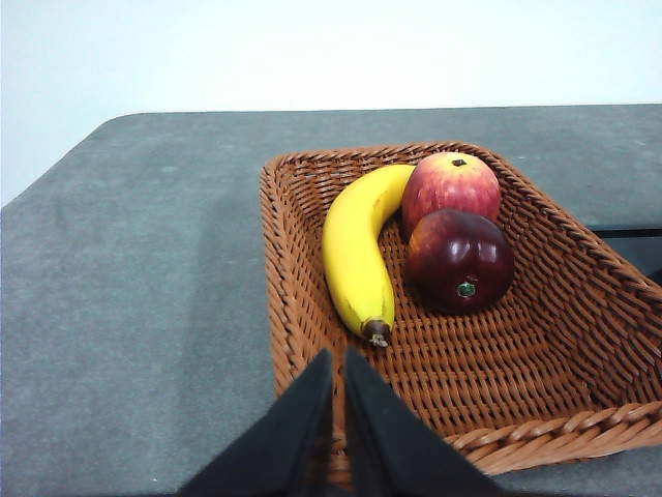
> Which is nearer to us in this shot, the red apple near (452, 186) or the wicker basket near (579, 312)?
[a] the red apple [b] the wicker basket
[b] the wicker basket
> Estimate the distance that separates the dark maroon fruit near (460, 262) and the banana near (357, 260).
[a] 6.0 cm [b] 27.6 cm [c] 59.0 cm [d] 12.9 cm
[a] 6.0 cm
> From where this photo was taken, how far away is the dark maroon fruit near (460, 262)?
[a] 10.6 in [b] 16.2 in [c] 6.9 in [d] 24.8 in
[a] 10.6 in
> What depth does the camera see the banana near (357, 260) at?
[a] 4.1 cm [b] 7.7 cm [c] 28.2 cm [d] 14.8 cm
[c] 28.2 cm
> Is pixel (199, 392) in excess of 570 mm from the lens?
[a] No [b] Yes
[a] No
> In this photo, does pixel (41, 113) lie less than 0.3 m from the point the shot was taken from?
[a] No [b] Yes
[a] No
